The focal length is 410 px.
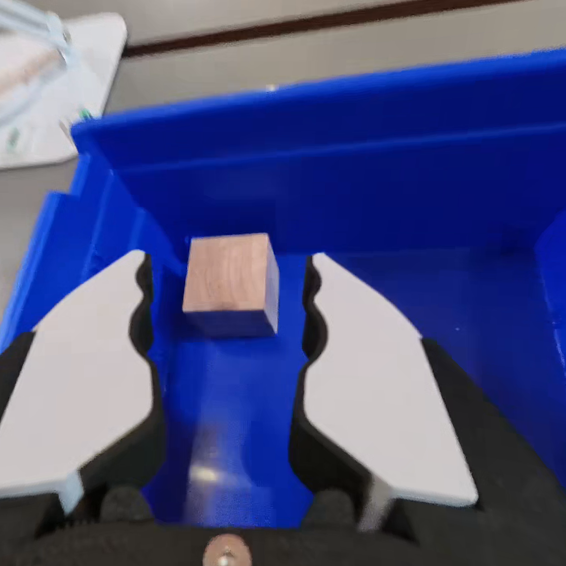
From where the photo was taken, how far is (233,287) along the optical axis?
7.31 inches

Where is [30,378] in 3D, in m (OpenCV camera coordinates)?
(-0.050, 0.019, 0.074)

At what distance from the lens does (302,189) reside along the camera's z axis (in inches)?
7.29

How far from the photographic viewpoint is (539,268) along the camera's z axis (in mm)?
212

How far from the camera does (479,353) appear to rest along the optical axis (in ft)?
0.66

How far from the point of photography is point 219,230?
0.701 ft

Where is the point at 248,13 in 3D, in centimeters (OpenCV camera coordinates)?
(-3.2, -22.2, 33.1)

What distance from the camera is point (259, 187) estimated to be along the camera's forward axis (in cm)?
18.4

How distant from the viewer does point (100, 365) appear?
7.9 cm

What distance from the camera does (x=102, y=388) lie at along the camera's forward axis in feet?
0.24

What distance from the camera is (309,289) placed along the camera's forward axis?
0.12 metres
